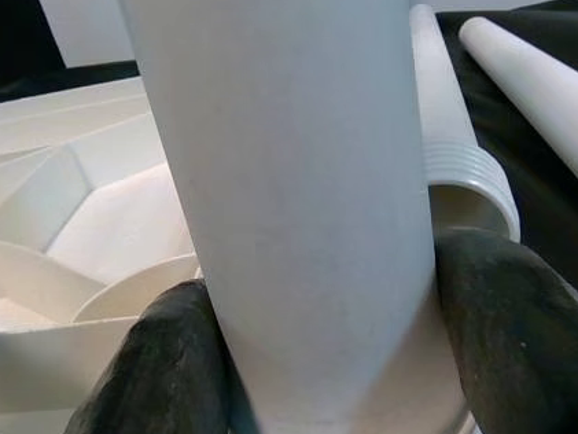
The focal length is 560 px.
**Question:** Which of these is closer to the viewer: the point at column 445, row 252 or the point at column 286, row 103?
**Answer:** the point at column 286, row 103

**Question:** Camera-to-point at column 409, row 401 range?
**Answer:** 83 mm

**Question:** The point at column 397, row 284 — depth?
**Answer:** 77 mm

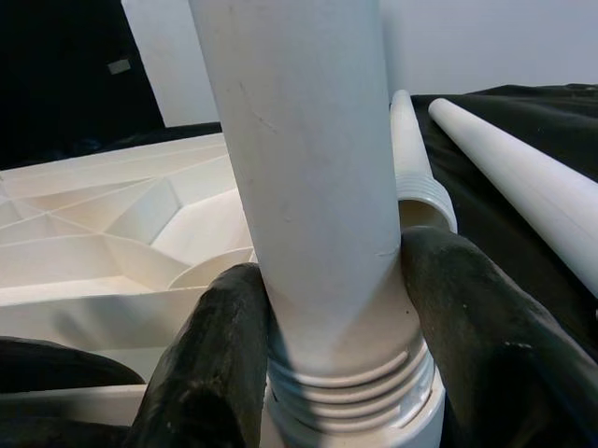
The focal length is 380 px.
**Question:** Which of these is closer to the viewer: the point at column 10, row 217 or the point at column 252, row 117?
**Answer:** the point at column 252, row 117

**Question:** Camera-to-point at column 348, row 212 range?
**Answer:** 76 mm

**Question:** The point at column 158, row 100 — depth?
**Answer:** 789 mm

